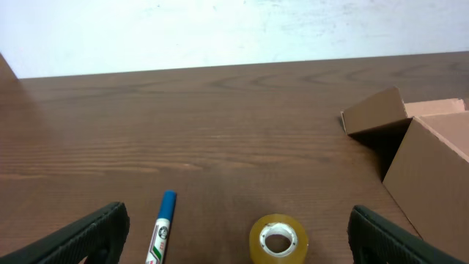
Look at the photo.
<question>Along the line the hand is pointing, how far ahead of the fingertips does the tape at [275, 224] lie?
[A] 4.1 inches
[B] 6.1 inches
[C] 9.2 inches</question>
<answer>A</answer>
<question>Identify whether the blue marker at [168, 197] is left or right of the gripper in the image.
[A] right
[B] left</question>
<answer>B</answer>
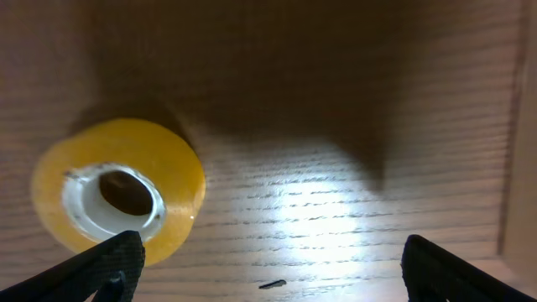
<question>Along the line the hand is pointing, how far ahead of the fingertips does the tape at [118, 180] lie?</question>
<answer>0.9 inches.</answer>
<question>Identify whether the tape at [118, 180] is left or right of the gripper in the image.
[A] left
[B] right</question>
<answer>A</answer>
